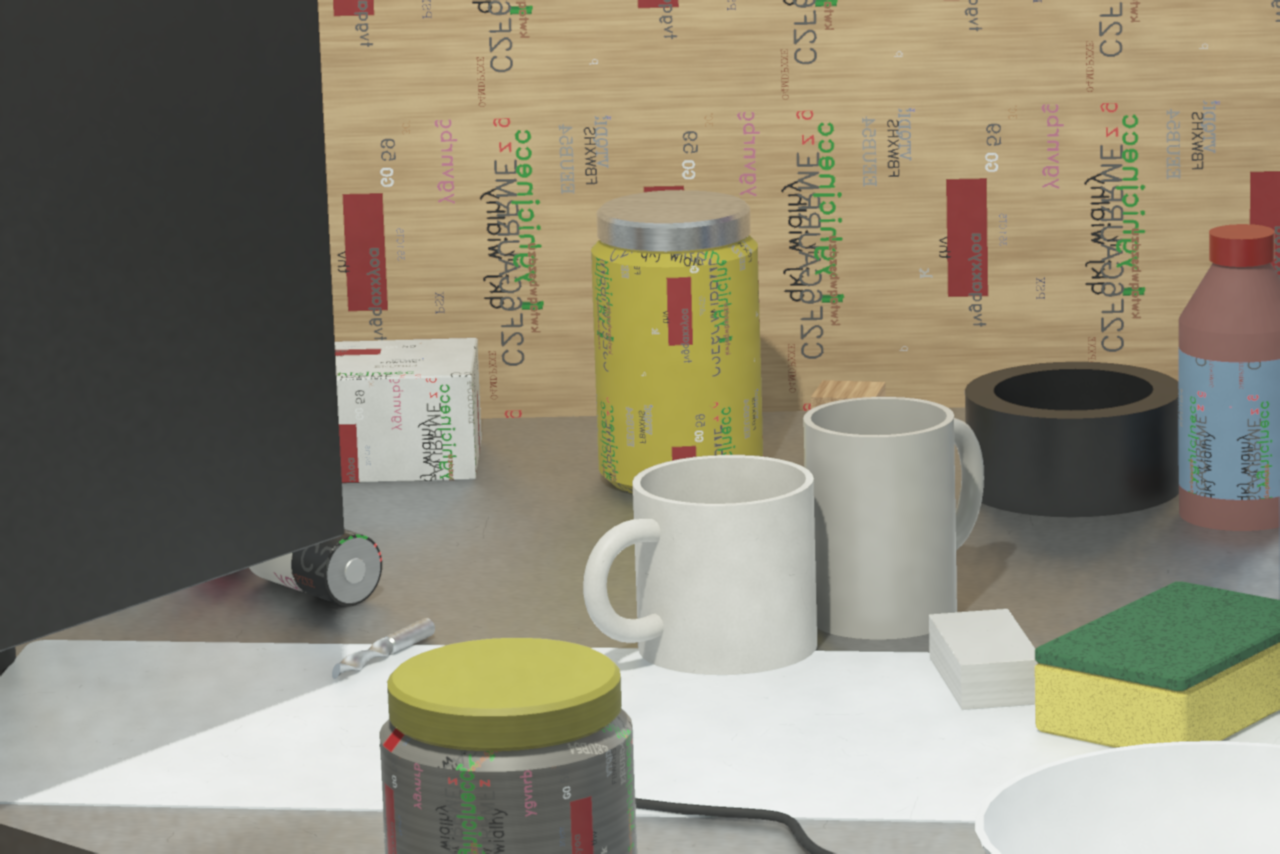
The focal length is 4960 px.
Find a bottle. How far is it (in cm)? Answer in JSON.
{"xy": [1231, 386], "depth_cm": 227.3}
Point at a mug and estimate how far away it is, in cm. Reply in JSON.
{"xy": [715, 566], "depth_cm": 209.6}
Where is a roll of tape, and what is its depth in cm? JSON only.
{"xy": [1076, 438], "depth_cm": 231.0}
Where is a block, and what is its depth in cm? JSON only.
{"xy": [983, 658], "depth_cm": 205.6}
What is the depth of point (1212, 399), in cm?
227.9
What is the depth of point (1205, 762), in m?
1.87
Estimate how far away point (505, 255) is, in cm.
253.8
